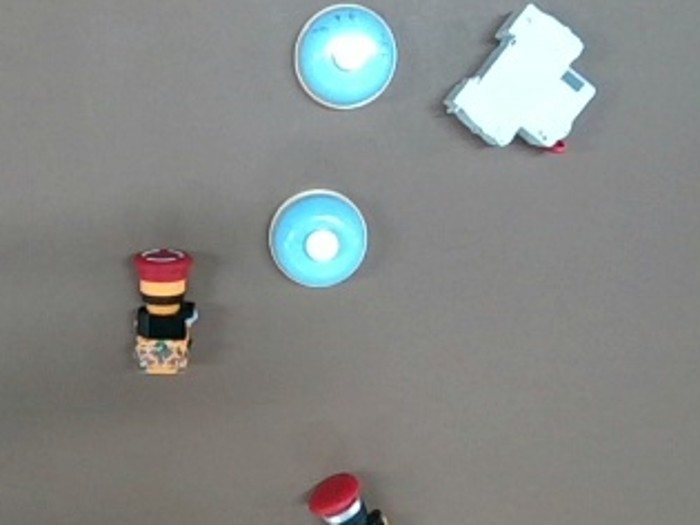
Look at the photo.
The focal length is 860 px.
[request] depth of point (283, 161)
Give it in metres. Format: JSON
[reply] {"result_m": 0.562}
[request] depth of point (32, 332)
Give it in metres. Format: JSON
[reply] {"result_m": 0.563}
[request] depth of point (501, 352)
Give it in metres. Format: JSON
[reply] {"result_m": 0.594}
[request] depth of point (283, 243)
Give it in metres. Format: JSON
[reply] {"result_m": 0.543}
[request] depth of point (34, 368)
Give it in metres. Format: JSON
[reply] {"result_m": 0.567}
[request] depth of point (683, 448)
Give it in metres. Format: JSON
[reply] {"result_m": 0.616}
